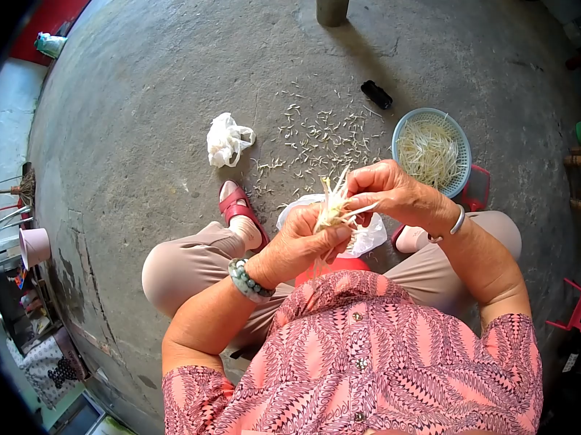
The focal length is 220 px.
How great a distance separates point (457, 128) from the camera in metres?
0.527

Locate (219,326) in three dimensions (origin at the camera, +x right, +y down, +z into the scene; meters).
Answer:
(-0.097, 0.143, 0.259)

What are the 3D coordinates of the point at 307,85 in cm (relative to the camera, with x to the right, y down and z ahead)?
(4.9, -44.8, 65.9)

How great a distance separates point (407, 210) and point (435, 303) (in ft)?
0.859

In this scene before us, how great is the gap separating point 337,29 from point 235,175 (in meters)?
0.686

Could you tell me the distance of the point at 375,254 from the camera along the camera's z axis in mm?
696

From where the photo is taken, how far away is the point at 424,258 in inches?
14.51

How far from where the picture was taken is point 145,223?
0.818 m

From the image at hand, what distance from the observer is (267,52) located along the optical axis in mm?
660

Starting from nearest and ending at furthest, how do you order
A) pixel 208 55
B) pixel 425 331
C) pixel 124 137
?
pixel 425 331 < pixel 208 55 < pixel 124 137

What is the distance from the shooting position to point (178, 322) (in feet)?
0.850

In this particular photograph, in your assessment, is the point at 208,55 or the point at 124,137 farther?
the point at 124,137

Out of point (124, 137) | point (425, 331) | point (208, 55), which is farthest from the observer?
point (124, 137)

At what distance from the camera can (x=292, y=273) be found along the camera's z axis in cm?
24.2

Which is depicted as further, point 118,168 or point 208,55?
point 118,168

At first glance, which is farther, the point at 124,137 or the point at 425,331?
the point at 124,137

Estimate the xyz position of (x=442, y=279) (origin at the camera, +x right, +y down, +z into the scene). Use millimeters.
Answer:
(273, 117, 326)

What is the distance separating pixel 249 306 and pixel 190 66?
936 millimetres

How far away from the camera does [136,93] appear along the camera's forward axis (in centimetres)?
77.4

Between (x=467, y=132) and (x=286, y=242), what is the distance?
85.6 cm

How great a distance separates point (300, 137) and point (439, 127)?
47.1 cm

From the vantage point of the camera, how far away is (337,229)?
239 mm

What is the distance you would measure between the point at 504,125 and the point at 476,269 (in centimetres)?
93.1
